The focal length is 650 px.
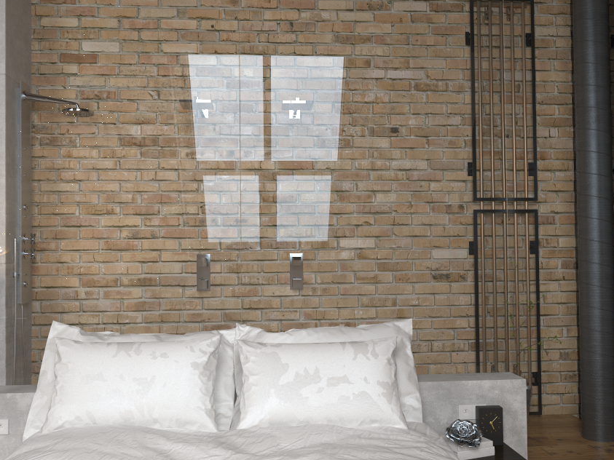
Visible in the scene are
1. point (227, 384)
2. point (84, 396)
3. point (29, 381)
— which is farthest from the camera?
point (29, 381)

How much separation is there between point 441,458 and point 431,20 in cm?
225

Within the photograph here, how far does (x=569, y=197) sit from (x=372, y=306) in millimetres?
2019

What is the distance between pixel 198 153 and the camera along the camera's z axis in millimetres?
3334

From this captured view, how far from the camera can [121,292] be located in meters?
3.28

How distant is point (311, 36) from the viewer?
3401 millimetres

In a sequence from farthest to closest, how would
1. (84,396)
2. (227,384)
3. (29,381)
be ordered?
(29,381) → (227,384) → (84,396)

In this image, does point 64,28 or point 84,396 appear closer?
point 84,396

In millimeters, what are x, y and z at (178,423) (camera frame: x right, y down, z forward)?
(-530, 799, 2650)

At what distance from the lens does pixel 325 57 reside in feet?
11.2

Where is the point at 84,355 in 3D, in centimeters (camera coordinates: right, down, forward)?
(-94, 53, 273)

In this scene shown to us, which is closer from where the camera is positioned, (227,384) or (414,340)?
(227,384)

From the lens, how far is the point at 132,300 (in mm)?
3276

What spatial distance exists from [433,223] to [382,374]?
971mm

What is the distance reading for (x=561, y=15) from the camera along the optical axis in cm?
460

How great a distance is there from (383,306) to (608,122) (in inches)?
72.3

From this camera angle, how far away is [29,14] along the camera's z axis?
10.9 feet

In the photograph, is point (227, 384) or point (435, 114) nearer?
point (227, 384)

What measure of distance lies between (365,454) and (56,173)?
2.10 meters

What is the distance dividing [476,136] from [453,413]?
1.44 m

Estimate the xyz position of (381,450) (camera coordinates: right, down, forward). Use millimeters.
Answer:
(267, 791, 2294)

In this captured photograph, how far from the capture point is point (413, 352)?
11.0ft

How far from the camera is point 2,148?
328cm
